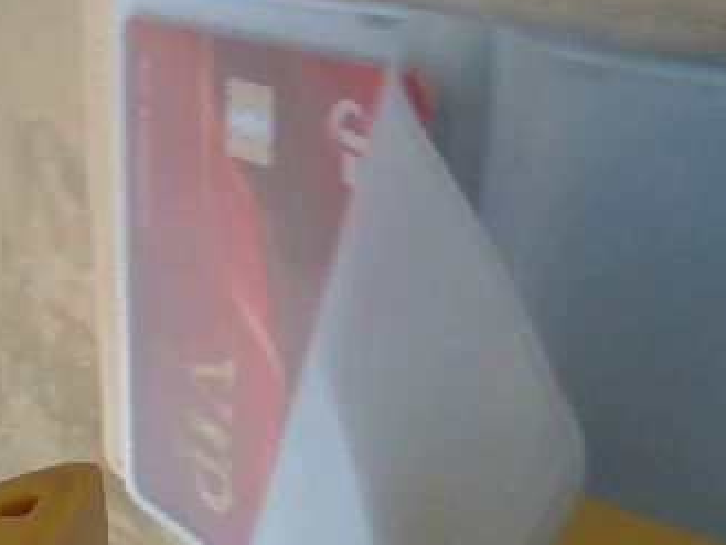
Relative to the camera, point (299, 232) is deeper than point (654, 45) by 31mm.
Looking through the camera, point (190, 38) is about 119mm away.
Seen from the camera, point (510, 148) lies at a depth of 98mm.
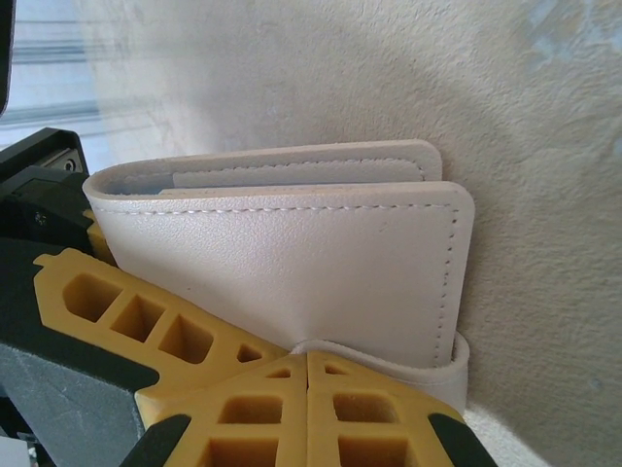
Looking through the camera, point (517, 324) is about 72mm away.
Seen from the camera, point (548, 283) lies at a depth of 65mm.
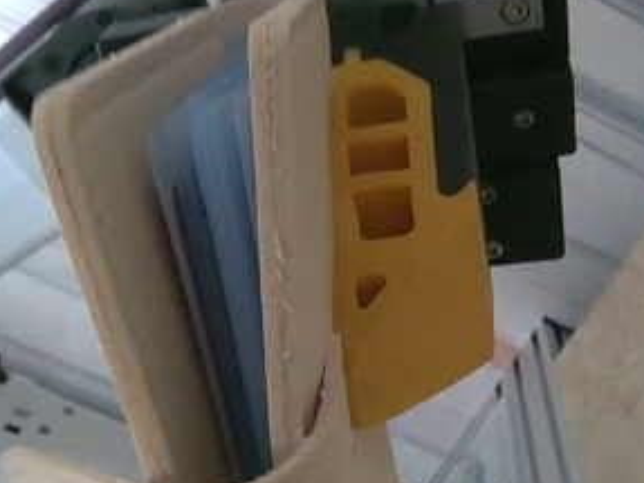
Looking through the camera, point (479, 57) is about 191mm away.
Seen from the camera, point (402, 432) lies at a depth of 798mm.
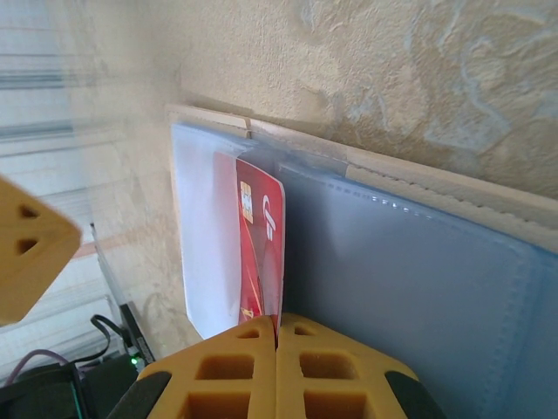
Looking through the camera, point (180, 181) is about 151mm away.
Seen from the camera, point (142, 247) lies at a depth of 290mm.
